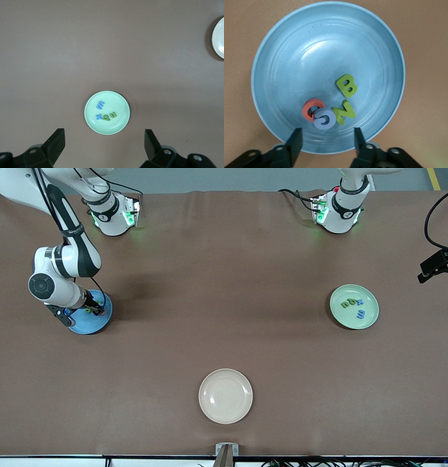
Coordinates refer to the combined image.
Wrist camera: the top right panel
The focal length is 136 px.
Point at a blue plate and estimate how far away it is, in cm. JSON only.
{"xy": [294, 52], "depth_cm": 16.9}
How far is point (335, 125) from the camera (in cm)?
20.9
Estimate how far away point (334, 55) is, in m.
0.182
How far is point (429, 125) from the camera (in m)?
0.262
